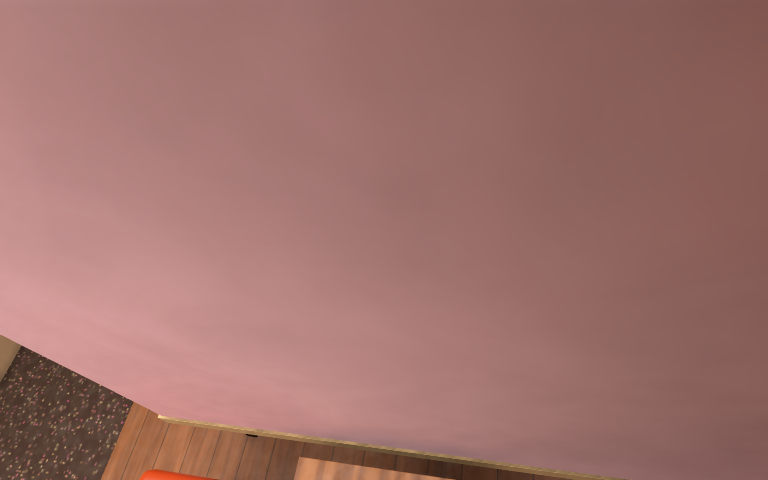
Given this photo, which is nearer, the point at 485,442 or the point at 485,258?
the point at 485,258

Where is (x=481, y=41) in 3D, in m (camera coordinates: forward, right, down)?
(0.294, 0.057, -0.115)

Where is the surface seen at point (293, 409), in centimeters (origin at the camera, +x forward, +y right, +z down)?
(116.5, -20.8, 39.0)

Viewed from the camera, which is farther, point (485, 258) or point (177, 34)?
point (485, 258)

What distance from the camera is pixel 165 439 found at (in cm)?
205.3

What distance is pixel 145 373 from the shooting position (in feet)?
3.63

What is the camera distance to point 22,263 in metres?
0.69

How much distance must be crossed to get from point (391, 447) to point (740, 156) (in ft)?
3.97

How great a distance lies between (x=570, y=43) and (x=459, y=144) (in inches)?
4.10

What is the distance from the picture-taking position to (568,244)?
17.64 inches

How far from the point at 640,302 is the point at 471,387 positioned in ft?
1.24

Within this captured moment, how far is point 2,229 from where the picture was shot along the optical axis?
0.61 meters

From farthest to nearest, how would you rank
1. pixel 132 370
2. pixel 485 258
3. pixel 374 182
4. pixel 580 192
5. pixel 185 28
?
1. pixel 132 370
2. pixel 485 258
3. pixel 374 182
4. pixel 580 192
5. pixel 185 28

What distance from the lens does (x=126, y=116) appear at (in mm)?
401

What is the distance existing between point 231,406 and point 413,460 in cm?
84.8

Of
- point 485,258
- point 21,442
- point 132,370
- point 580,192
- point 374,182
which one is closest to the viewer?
point 580,192

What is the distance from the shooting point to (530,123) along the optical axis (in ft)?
1.11

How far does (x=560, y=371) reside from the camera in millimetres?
702

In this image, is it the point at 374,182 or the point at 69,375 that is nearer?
the point at 374,182

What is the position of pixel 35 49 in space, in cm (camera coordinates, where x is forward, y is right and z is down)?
(35.7, -24.6, -13.4)

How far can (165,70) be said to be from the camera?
1.160 ft

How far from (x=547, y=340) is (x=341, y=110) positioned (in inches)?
16.26

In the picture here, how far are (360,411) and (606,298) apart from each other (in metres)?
0.70
